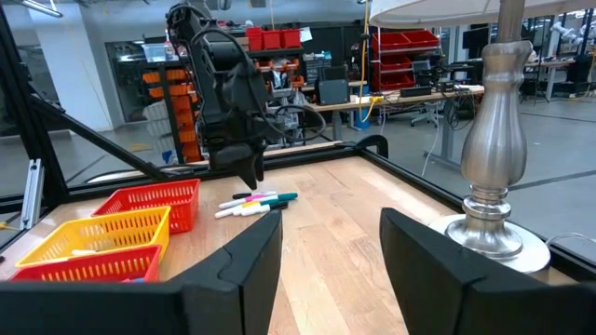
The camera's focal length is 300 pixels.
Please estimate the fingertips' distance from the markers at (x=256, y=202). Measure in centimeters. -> Approximately 44.8 cm
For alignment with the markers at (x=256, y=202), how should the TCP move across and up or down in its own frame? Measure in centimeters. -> Left: 9.2 cm / down: 19.2 cm
